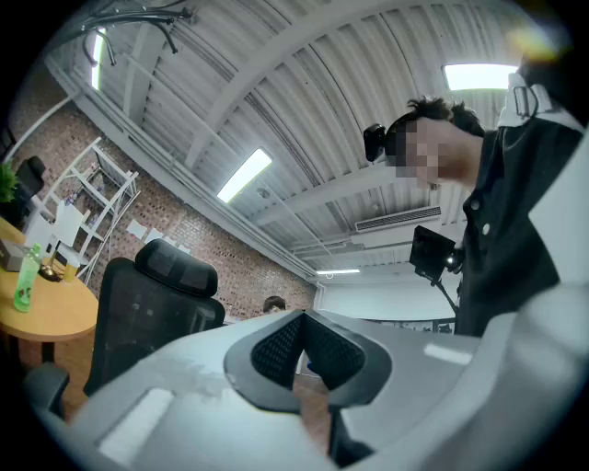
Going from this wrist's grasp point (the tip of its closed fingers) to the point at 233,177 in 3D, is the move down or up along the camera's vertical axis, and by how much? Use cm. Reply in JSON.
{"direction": "up", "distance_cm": 80.3}

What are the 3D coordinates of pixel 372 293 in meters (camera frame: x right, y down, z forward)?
(2.077, 1.561, 3.470)

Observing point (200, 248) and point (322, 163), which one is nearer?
point (322, 163)

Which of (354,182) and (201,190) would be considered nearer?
(354,182)

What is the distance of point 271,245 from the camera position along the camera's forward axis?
3262 mm

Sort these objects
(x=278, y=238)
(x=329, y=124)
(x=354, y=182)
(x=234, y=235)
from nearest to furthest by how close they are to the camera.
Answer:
(x=329, y=124) < (x=354, y=182) < (x=234, y=235) < (x=278, y=238)

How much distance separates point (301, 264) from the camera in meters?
3.86

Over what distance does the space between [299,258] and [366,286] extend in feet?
6.92

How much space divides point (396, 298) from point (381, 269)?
2.888 ft

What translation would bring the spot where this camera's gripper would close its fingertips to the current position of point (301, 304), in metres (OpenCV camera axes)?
(0.105, 2.100, 4.112)

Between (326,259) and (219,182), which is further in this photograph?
(326,259)

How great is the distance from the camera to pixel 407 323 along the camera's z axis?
2.57m

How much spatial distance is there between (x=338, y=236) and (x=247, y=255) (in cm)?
207.6

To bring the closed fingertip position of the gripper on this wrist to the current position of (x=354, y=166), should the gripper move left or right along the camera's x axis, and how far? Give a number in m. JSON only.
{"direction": "right", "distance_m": 0.747}

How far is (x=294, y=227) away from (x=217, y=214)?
1.69m

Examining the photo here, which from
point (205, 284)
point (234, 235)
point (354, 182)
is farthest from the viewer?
point (234, 235)

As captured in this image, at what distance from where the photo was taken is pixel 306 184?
2133 mm

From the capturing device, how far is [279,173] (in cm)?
205.7

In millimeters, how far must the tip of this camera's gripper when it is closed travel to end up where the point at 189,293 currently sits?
614

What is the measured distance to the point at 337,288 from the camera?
13.757 feet

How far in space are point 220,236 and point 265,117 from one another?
228.9 cm

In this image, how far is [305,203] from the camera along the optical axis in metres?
2.16

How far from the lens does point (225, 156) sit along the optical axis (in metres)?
1.91

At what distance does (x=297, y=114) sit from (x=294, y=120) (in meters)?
0.09

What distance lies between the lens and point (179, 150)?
6.118 ft

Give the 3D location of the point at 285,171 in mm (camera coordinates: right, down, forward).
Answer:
(-185, -1023, 2001)

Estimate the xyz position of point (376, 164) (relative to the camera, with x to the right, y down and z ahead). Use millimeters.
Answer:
(1032, -971, 1550)
